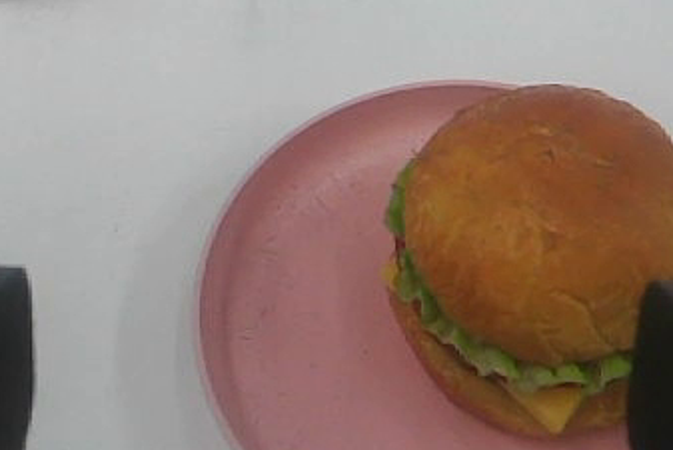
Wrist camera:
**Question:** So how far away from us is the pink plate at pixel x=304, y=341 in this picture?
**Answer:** About 0.391 m from the camera.

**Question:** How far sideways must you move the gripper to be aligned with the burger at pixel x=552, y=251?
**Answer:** 0.068 m to the right.

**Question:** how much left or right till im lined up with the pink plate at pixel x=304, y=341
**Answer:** 0.010 m to the left, roughly.

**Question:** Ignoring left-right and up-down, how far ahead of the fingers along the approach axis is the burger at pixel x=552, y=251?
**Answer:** 0.168 m from the fingertips.

